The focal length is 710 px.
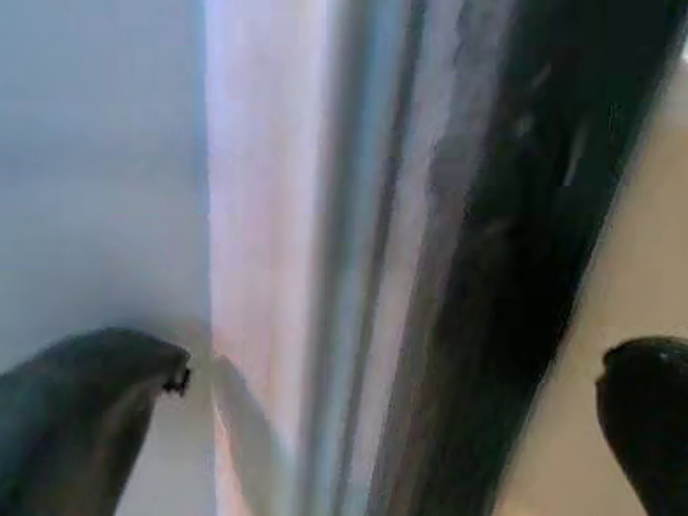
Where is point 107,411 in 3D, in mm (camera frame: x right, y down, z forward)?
(-27, 17, 78)

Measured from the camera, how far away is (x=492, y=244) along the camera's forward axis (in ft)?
0.238

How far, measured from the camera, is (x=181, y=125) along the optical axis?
0.086m

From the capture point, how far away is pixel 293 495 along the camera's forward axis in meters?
0.107

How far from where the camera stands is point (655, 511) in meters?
0.088

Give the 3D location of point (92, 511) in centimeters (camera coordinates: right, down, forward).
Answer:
(-2.9, 2.9, 7.8)

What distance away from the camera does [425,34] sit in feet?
0.209

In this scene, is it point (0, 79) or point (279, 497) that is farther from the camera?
point (279, 497)

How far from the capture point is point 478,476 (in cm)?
9.4

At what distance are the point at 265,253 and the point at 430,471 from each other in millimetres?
35

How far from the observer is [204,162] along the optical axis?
0.294 feet

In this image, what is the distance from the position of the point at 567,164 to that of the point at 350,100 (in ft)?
0.073

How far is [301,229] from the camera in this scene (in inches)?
3.08

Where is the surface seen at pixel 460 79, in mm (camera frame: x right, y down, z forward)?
(10, -16, 65)

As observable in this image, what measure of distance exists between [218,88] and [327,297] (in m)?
0.027

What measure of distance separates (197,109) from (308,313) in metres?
0.028

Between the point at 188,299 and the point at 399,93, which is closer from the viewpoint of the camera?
the point at 399,93

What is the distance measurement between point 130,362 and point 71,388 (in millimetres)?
13

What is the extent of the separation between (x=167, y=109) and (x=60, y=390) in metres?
0.035

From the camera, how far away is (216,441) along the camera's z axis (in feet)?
0.372
